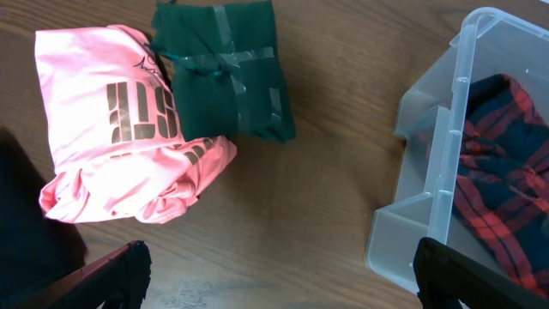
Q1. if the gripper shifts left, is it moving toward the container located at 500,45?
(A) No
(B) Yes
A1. (A) No

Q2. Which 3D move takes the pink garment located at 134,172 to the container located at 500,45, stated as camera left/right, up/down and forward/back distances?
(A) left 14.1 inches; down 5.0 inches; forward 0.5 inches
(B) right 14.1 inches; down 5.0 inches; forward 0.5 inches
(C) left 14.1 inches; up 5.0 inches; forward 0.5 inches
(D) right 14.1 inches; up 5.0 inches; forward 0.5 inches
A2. (D) right 14.1 inches; up 5.0 inches; forward 0.5 inches

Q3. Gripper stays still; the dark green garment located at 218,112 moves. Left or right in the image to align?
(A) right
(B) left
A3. (A) right

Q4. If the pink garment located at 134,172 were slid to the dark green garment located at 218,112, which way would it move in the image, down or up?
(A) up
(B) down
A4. (A) up

